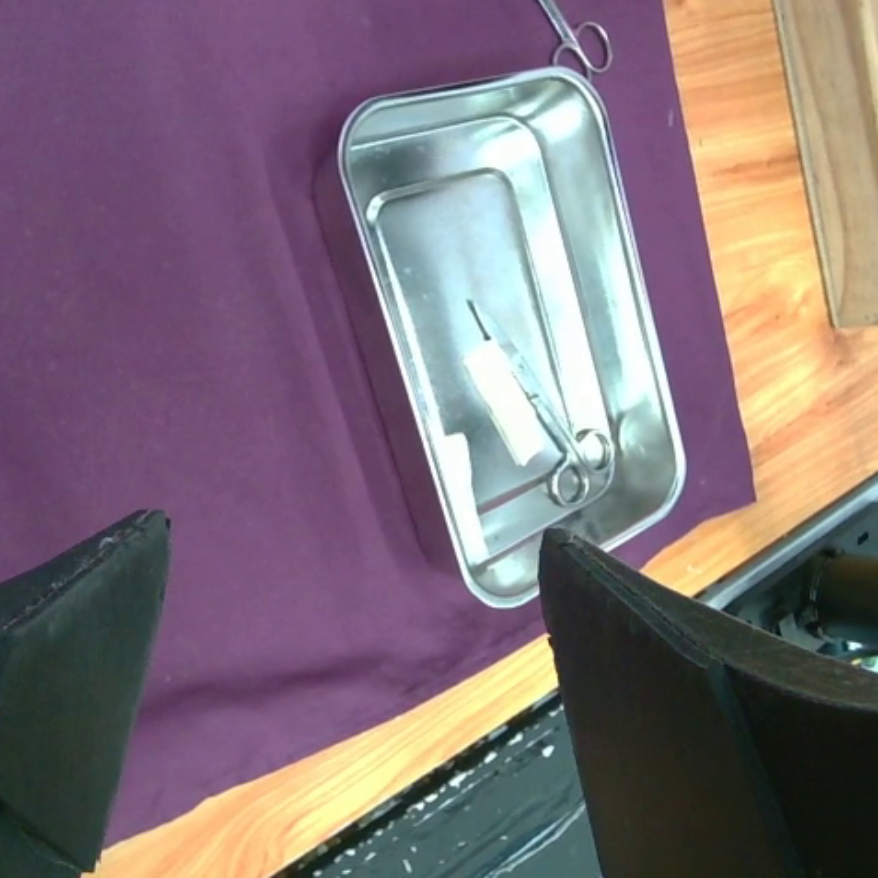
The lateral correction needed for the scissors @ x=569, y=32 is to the right.
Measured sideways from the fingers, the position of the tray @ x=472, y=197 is 5.7 centimetres to the right.
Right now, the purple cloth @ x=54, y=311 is 19.7 centimetres from the gripper tips.
